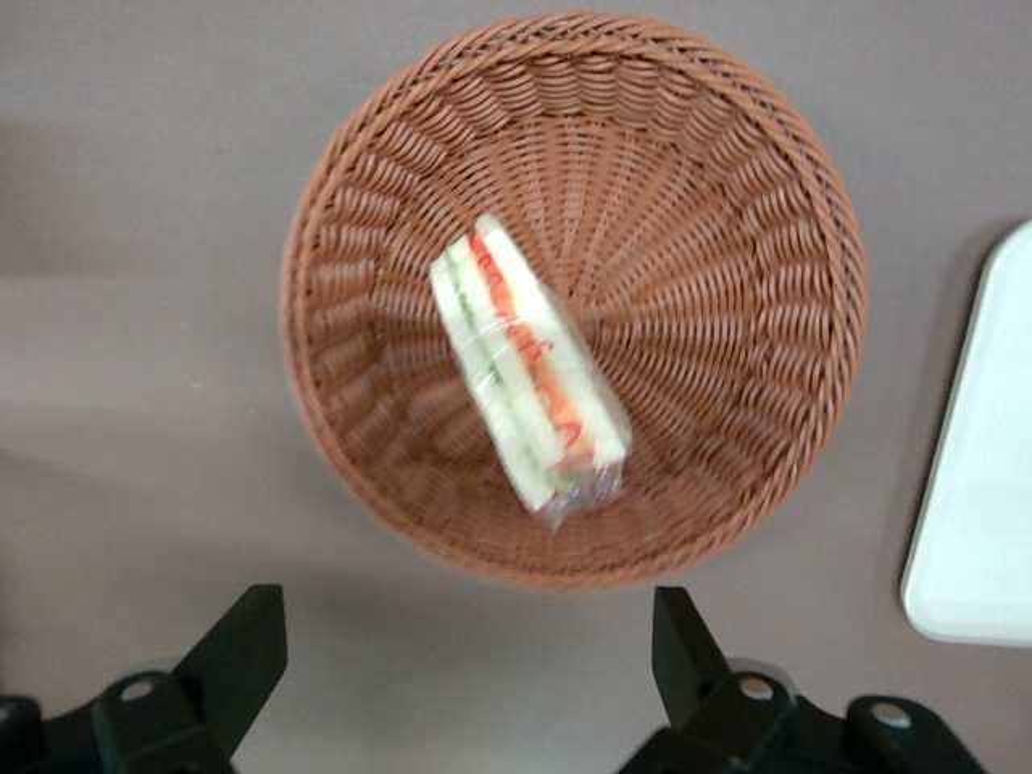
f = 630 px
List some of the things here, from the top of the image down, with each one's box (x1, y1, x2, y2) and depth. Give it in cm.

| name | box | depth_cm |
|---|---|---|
| brown wicker basket | [284, 13, 866, 590] | 33.5 |
| wrapped sandwich | [431, 216, 630, 526] | 26.0 |
| white plastic tray | [903, 223, 1032, 647] | 40.2 |

